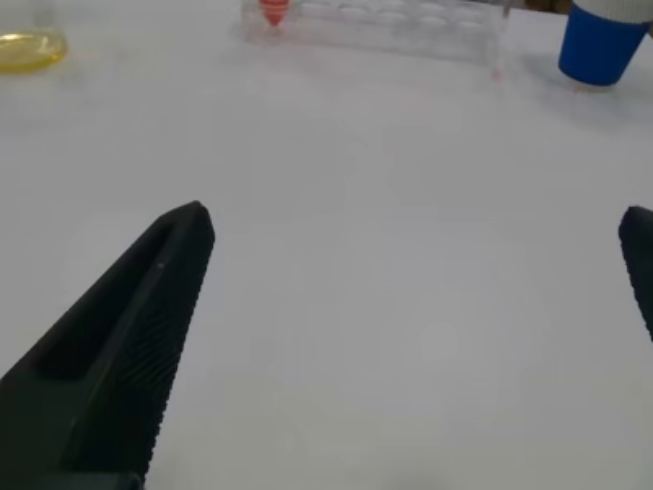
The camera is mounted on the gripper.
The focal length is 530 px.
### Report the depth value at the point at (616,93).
468 millimetres.

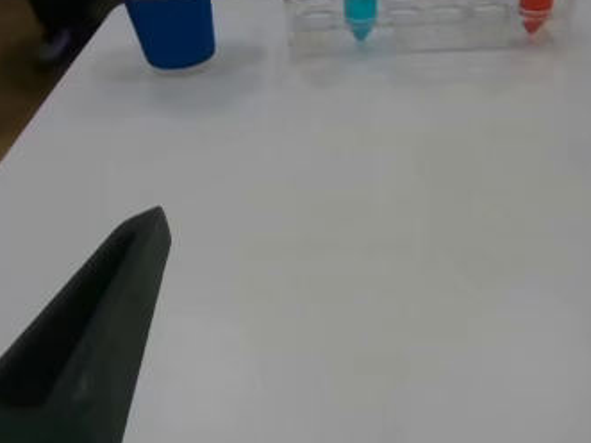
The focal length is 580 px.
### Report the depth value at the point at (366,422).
239 millimetres.

